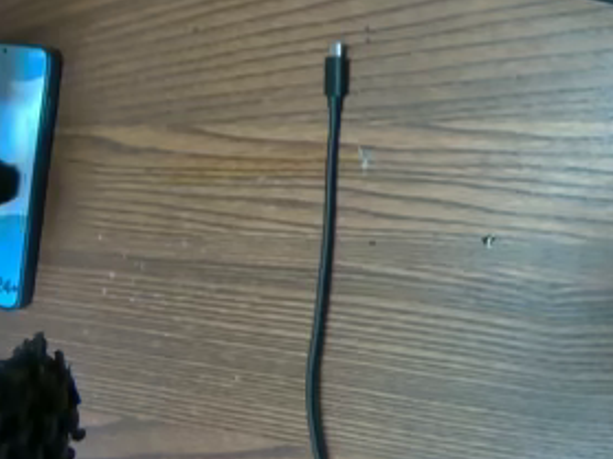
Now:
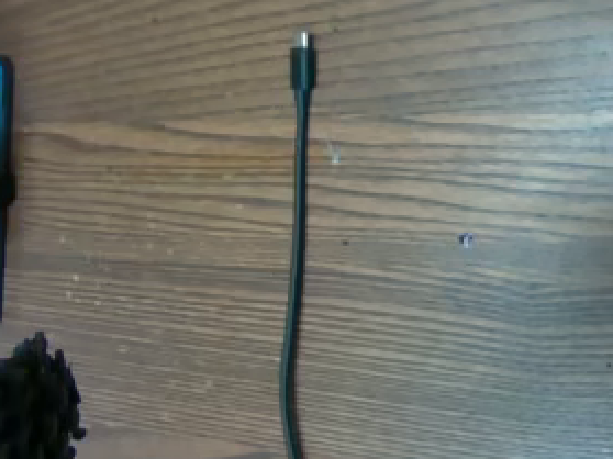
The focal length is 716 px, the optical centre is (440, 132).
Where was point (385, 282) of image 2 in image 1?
[410, 281]
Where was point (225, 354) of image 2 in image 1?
[253, 350]
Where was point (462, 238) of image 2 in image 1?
[485, 239]
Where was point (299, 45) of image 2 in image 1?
[334, 54]
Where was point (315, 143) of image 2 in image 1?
[346, 148]
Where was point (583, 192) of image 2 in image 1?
[602, 196]
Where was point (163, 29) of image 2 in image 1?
[204, 38]
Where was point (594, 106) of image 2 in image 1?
out of view
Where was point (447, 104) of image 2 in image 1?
[473, 111]
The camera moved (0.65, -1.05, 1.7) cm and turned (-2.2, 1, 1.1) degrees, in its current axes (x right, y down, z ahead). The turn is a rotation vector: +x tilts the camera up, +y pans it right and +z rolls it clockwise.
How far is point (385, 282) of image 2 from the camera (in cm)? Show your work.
Same point in image 1: (410, 281)
Lens distortion: small
Corrected for the turn = (410, 281) rotated by (2.2, -1, -1.1) degrees = (400, 253)
Shift in y = 253 - 282 = -29 px
Pixels from centre = 253 - 132 = 121 px
Depth = (focal length × move down - pixels from centre × move ahead) / shift = (716 × (-1.05) - 121 × 1.7) / (-29) = (-751.8 - 205.7) / (-29) = -957.5 / (-29) = 33.0 cm
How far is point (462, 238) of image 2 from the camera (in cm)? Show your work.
Same point in image 1: (485, 239)
Lens distortion: small
Corrected for the turn = (485, 239) rotated by (2.2, -1, -1.1) degrees = (474, 210)
Shift in y = 210 - 238 = -28 px
Pixels from centre = 210 - 132 = 78 px
Depth = (focal length × move down - pixels from centre × move ahead) / shift = (716 × (-1.05) - 78 × 1.7) / (-28) = (-751.8 - 132.6) / (-28) = -884.4 / (-28) = 31.6 cm
